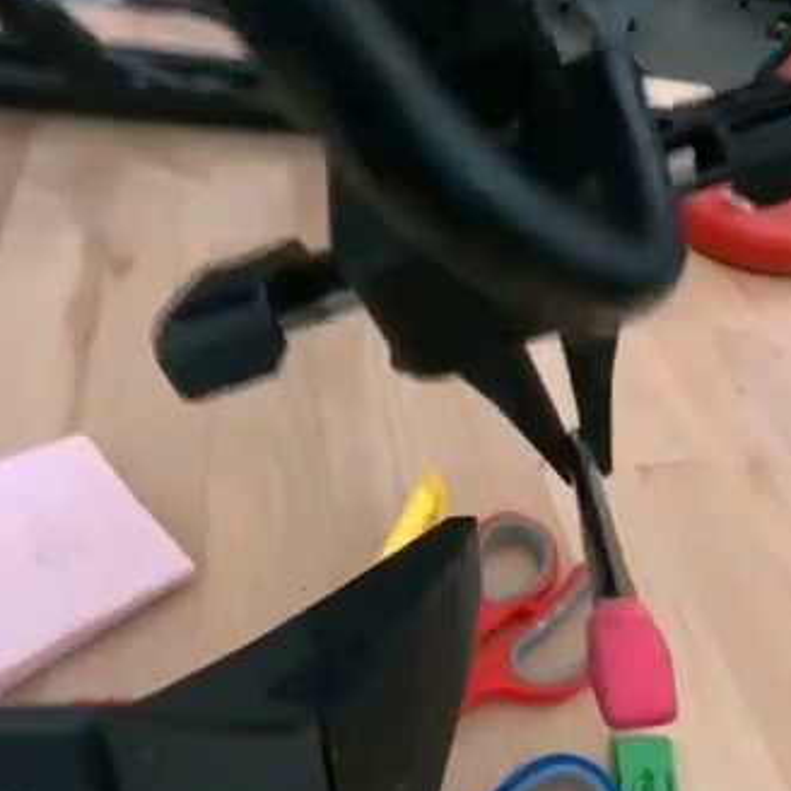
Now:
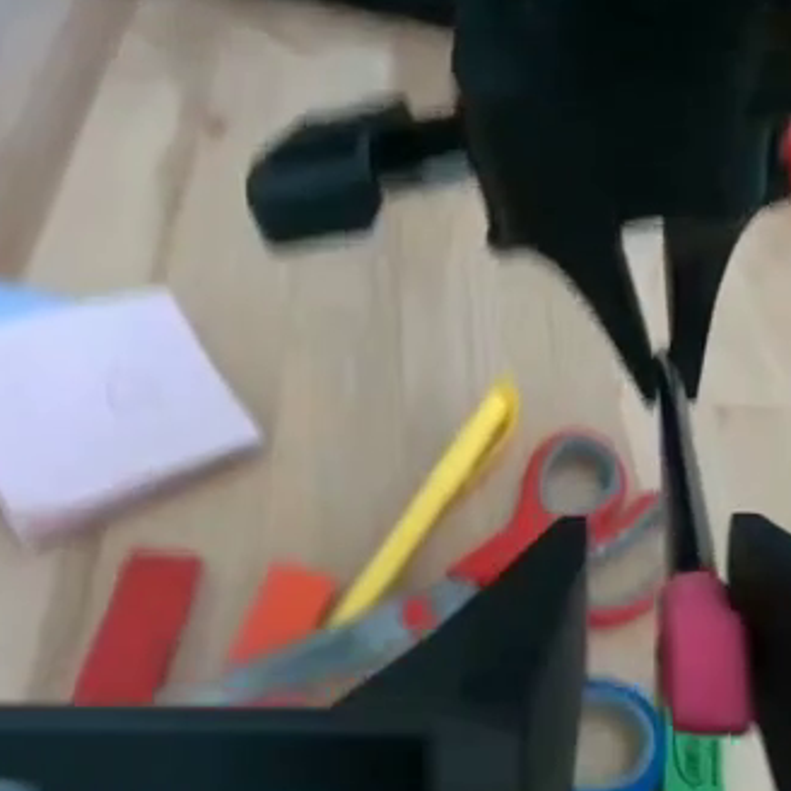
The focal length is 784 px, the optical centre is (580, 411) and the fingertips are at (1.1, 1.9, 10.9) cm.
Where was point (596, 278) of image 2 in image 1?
[497, 382]
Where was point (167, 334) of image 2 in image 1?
[88, 479]
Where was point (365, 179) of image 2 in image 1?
[266, 324]
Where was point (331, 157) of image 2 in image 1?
[231, 309]
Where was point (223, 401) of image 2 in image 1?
[152, 537]
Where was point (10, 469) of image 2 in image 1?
out of view
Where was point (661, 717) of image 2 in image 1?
[616, 781]
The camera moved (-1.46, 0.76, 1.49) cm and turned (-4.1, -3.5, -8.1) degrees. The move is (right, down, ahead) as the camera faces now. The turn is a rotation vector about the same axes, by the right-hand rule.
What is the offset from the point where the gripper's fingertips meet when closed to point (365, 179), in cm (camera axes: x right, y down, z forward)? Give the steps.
Same point in image 1: (266, 324)
Lens distortion: small
Without the rotation = (266, 324) rotated by (4.1, 3.5, 8.1) degrees = (336, 230)
Disparity in y = 230 − 179 = 51 px
Pixels from centre = 230 − 411 = -181 px
Depth = (focal length × move down − pixels from centre × move ahead) / disparity = (784 × 0.76 − (-181) × 1.49) / 51 = (595.84 − (-269.69)) / 51 = 865.53 / 51 = 17.0 cm
Right of the camera = (x − centre x) × depth / focal length = (365 − 580) × 17.0 / 784 = -4.7 cm
Down from the camera = (y − centre y) × depth / focal length = (179 − 411) × 17.0 / 784 = -5.0 cm
Offset = (right, down, depth) − fingertips = (-4.7, -5.0, 17.0) − (1.1, 1.9, 10.9) = (-5.8, -6.9, 6.1) cm
Between the fingers? no
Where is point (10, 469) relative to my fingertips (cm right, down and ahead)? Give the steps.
Same point in image 1: out of view, so can't triangulate
Depth by eye ≈ 23.0 cm
Right of the camera ≈ -16.9 cm
Down from the camera ≈ 1.7 cm
Offset = (right, down, depth) − fingertips = (-16.9, 1.7, 23.0) − (1.1, 1.9, 10.9) = (-18.0, -0.2, 12.1) cm
Between the fingers? no
